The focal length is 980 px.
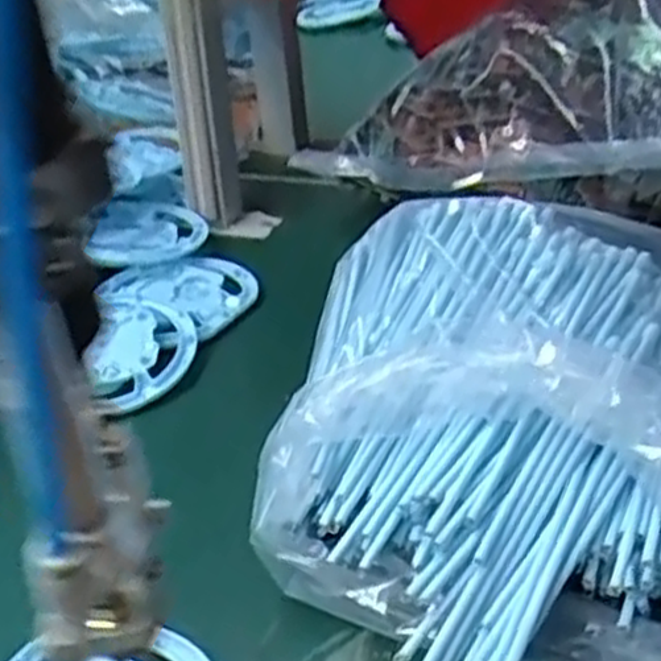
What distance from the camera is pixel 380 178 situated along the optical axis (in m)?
0.668

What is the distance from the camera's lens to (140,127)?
75.7 cm

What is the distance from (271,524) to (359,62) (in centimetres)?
83.1

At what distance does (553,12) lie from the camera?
2.222 feet

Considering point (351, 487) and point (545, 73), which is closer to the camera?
point (351, 487)

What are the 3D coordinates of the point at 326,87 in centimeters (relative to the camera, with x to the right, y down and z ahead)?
(-0.5, -28.1, 115.8)

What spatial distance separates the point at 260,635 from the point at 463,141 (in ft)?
1.186

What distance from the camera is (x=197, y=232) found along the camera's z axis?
0.659 m

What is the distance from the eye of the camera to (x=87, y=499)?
178mm

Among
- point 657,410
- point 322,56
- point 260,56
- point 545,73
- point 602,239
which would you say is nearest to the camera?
point 657,410

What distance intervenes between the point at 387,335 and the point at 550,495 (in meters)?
0.109

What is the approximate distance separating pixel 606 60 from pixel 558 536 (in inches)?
14.95

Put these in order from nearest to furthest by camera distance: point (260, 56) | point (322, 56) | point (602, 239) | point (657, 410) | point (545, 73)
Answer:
1. point (657, 410)
2. point (602, 239)
3. point (545, 73)
4. point (260, 56)
5. point (322, 56)

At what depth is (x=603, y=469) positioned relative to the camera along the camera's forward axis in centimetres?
37.0

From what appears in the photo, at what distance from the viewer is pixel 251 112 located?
0.799m

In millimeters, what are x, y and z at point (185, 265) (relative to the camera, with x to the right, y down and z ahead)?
(-94, -42, 639)

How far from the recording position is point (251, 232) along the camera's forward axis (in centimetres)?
69.3

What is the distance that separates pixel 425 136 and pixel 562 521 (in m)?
0.347

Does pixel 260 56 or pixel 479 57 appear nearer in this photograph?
pixel 479 57

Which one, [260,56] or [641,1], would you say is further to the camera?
[260,56]

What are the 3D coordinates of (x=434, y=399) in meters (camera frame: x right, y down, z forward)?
(0.043, 0.028, 0.403)

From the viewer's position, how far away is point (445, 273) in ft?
1.500

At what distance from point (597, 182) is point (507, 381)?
0.247 meters
